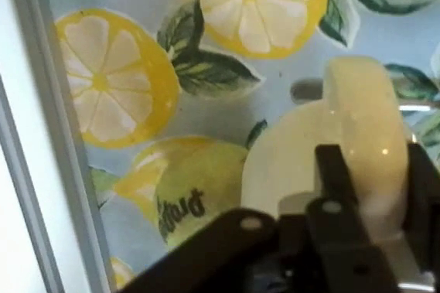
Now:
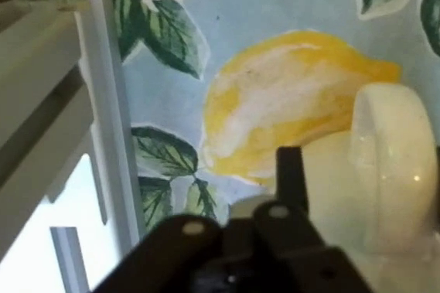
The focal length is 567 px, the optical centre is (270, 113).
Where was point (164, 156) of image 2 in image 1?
out of view
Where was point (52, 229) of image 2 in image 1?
out of view
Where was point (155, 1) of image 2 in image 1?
out of view
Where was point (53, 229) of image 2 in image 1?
out of view
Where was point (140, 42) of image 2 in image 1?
out of view
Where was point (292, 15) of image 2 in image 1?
out of view
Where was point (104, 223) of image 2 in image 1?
out of view
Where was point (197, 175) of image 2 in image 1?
out of view
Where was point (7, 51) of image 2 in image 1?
out of view
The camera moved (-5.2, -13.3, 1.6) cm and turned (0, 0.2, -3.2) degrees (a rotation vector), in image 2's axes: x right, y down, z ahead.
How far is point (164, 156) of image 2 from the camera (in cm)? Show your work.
Match in image 1: out of view, so can't triangulate
Depth by eye ≈ 24.4 cm
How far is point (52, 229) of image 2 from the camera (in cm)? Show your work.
Match in image 1: out of view, so can't triangulate
Depth by eye ≈ 21.1 cm
